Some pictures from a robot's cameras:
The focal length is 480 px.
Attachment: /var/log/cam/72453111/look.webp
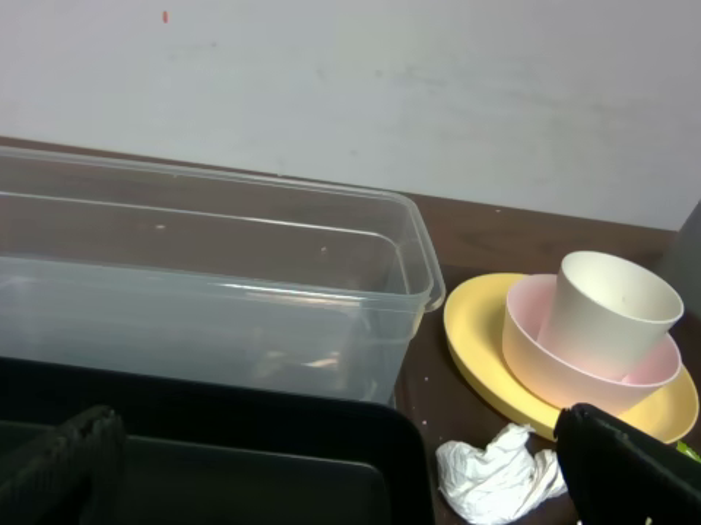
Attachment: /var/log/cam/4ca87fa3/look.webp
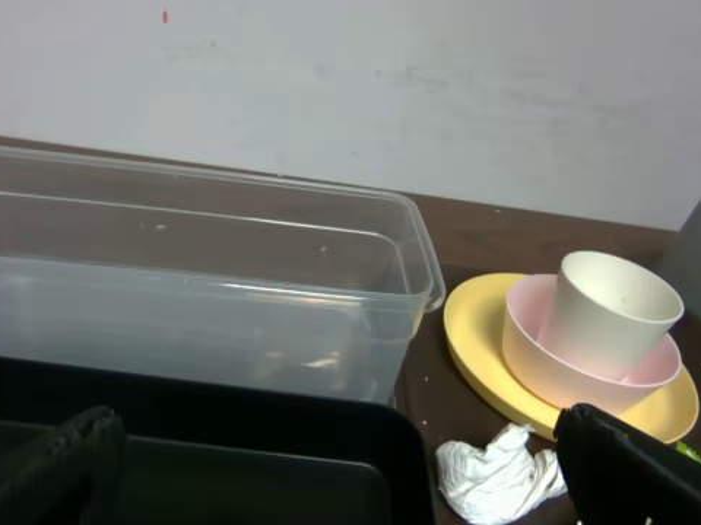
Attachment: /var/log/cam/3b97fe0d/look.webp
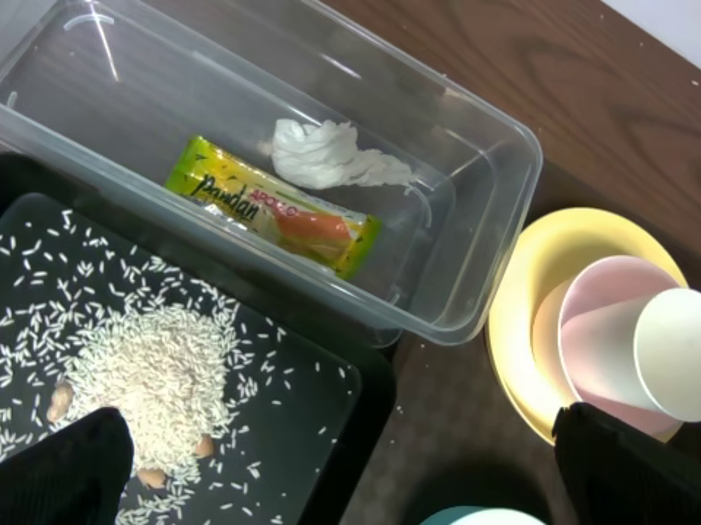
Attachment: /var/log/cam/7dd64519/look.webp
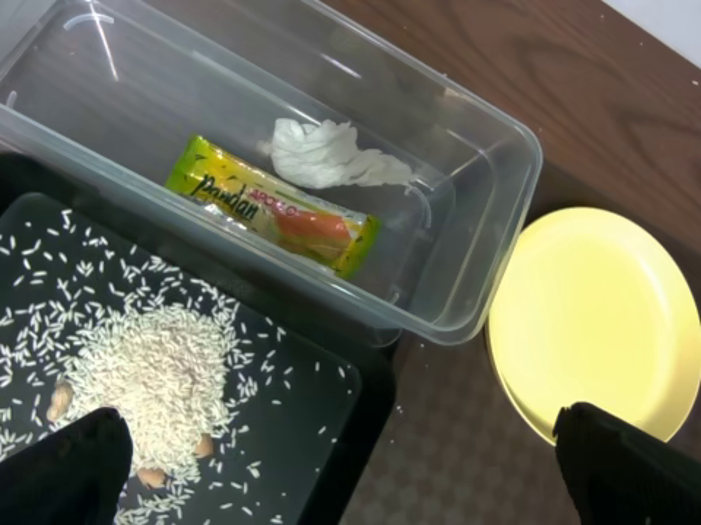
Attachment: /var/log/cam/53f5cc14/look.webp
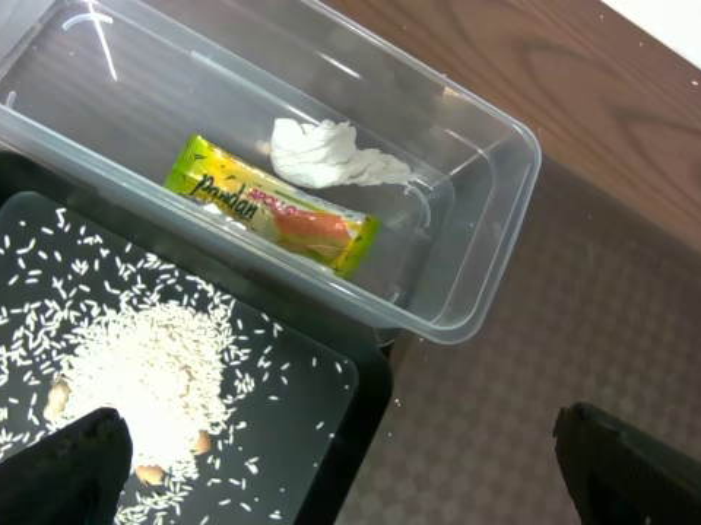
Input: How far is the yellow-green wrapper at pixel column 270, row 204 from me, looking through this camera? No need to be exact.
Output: It's about 31cm away.
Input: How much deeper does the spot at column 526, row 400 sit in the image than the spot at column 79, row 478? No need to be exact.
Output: The gap is 27cm.
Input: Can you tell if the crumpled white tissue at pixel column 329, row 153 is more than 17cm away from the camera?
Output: yep
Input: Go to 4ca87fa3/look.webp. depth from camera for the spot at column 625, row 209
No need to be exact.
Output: Around 63cm.
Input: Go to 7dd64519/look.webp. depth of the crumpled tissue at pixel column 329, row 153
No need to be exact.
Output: The camera is 30cm from the crumpled tissue at pixel column 329, row 153.
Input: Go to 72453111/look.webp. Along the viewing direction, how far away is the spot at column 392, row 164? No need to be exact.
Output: Close to 60cm.
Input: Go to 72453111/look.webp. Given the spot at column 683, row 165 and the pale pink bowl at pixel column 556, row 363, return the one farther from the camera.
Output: Farther: the spot at column 683, row 165
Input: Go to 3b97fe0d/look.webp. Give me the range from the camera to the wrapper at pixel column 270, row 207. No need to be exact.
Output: 31cm.
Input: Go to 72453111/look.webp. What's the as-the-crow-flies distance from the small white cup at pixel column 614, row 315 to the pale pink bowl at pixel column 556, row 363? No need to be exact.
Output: It's about 5cm.
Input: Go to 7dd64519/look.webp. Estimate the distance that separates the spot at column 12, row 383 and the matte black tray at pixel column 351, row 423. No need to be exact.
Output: 20cm
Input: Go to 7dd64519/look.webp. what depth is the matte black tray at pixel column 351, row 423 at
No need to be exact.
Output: I'd estimate 31cm.
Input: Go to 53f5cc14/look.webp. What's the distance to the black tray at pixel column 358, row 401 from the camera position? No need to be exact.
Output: Depth: 31cm.
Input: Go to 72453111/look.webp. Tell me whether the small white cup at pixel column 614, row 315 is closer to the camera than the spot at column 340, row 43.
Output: yep
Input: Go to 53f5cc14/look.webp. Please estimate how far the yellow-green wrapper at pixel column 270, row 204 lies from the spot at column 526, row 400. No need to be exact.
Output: They're about 23cm apart.
